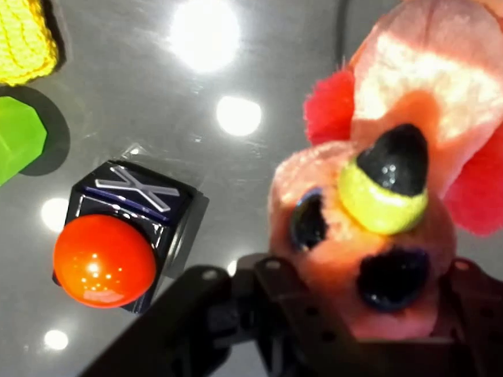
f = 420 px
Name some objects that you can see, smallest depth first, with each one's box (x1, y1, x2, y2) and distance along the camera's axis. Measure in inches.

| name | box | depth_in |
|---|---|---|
| red tomato | [53, 215, 156, 308] | 13.8 |
| red dome push button | [52, 160, 208, 314] | 14.3 |

